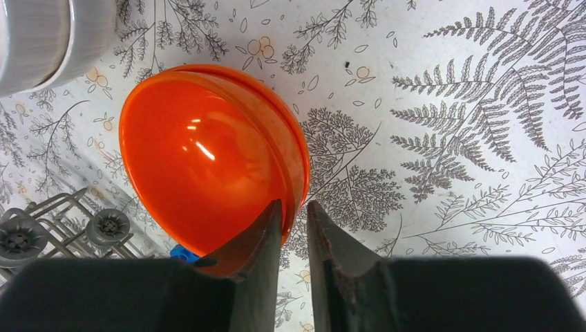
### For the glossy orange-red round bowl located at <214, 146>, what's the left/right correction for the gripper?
2.0 in to the left.

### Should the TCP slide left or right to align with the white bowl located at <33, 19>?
Left.

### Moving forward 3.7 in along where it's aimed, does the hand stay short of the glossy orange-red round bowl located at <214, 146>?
No.

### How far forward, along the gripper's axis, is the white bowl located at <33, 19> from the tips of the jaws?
About 2.0 in.

